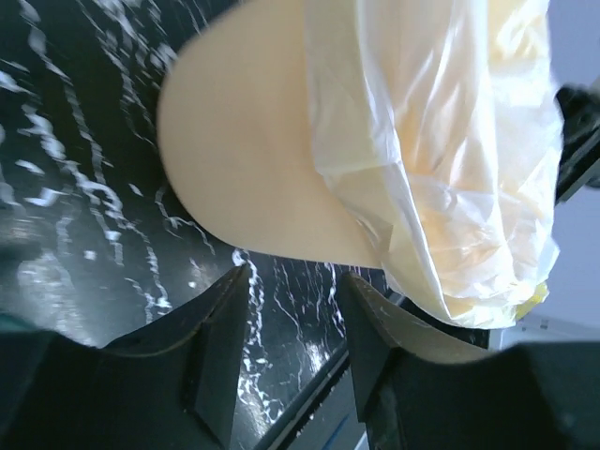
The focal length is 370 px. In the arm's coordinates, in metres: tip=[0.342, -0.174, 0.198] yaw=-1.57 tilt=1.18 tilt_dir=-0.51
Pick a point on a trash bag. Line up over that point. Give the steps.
Trash bag: pixel (436, 121)
Where the gripper would land: (103, 263)
Error right in the image ≈ 0.021 m
Error up in the image ≈ 0.060 m
Image right, in the arm's axes = (cos(yaw), sin(yaw)) = (cos(-1.57), sin(-1.57)) = (0.001, -1.000)
Image up, in the arm's axes = (-sin(yaw), cos(yaw)) = (1.000, 0.001)
Move = error right * image right + error up * image up = 0.021 * (0.001, -1.000) + 0.060 * (1.000, 0.001) = (0.060, -0.021) m
Target = tip + move = (0.342, -0.174) + (0.060, -0.021) = (0.402, -0.195) m
Distance to move = sqrt(0.060^2 + (-0.021)^2) = 0.064 m
Already lined up (within 0.02 m)? 0.064 >= 0.02, so no
